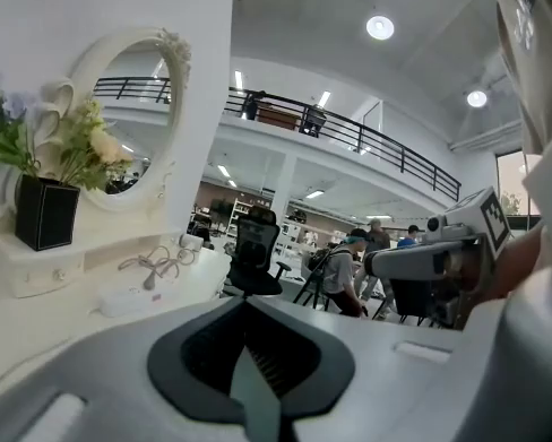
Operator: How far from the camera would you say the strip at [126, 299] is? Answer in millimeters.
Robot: roughly 259 mm
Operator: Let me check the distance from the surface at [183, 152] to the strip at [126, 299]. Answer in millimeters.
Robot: roughly 822 mm
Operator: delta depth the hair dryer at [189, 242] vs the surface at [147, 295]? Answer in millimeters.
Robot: roughly 492 mm
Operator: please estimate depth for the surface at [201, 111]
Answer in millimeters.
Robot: roughly 882 mm
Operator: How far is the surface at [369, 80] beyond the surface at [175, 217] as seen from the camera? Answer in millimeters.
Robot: roughly 2456 mm
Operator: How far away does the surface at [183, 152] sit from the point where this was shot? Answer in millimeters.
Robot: roughly 822 mm
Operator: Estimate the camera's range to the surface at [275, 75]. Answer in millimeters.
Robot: roughly 3859 mm
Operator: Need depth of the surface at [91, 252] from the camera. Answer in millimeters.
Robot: roughly 263 mm
